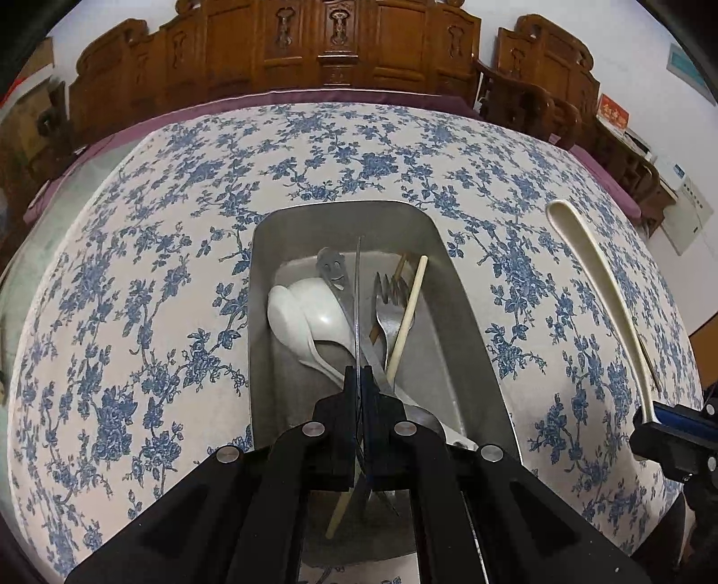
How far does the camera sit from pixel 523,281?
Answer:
Its depth is about 9.2 inches.
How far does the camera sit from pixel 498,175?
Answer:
Its depth is about 13.4 inches.
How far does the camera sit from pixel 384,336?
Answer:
Its depth is about 6.9 inches.
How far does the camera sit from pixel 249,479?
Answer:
Its depth is about 2.5 inches.
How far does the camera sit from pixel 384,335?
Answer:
Its depth is about 6.8 inches.
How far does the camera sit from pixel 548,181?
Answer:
Its depth is about 14.4 inches.
